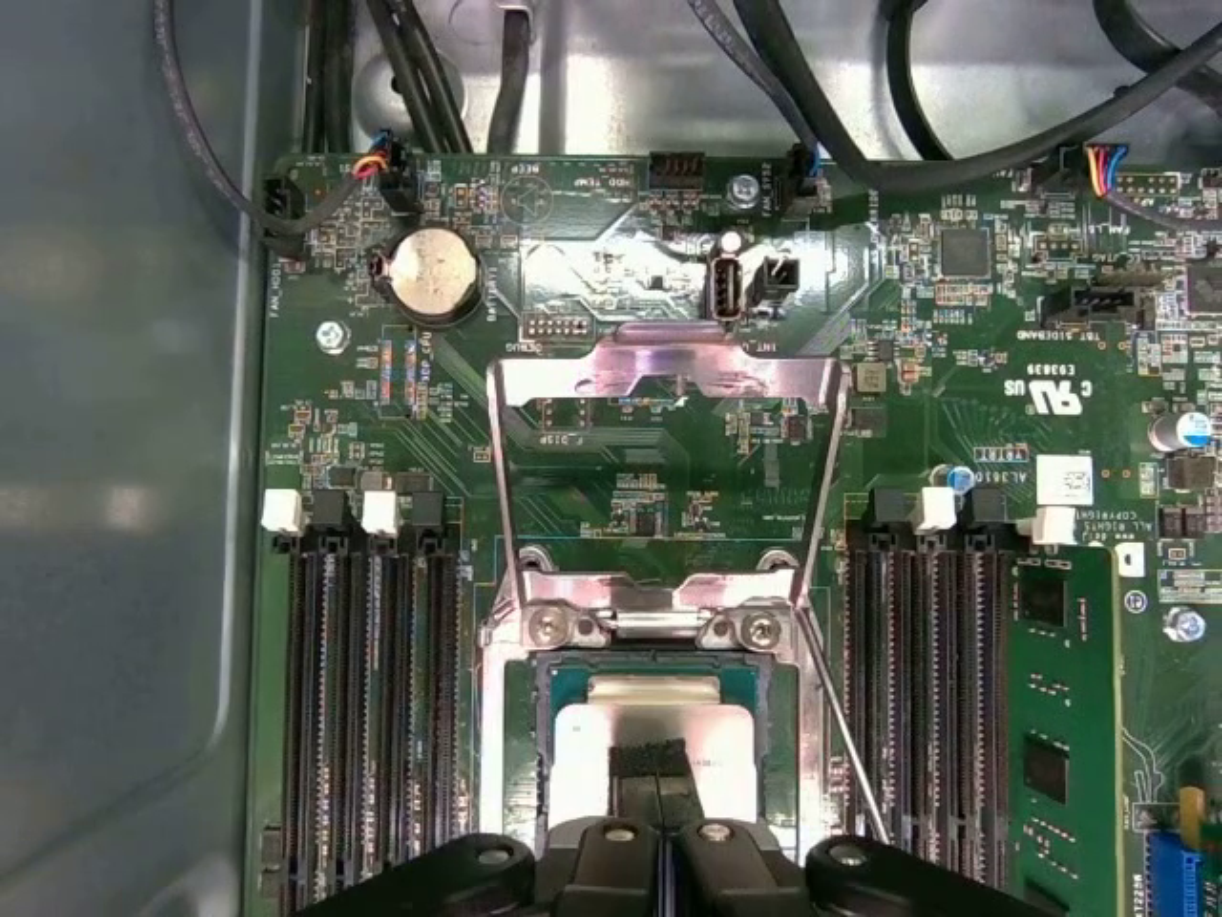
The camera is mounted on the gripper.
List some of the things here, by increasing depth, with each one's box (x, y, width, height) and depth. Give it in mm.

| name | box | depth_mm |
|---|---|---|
| black cable | [687, 0, 130, 151] | 129 |
| black cable | [153, 0, 206, 235] | 137 |
| black cable | [735, 0, 487, 193] | 152 |
| black cable | [1104, 191, 118, 42] | 160 |
| blue connector | [1148, 831, 55, 86] | 161 |
| black memory slot | [374, 554, 40, 313] | 166 |
| black memory slot | [420, 552, 38, 300] | 167 |
| black memory slot | [334, 537, 35, 351] | 167 |
| metal CPU socket bracket | [479, 321, 371, 527] | 167 |
| silver cylindrical capacitor | [1149, 411, 63, 42] | 168 |
| black memory slot | [281, 548, 38, 369] | 168 |
| black memory slot | [844, 550, 32, 281] | 168 |
| green motherboard | [246, 155, 976, 762] | 173 |
| black cable | [395, 0, 79, 153] | 186 |
| black cable | [367, 0, 78, 153] | 187 |
| black cable | [884, 0, 69, 160] | 187 |
| black cable | [302, 0, 23, 153] | 192 |
| black cable | [487, 10, 44, 145] | 194 |
| black cable | [323, 0, 30, 153] | 194 |

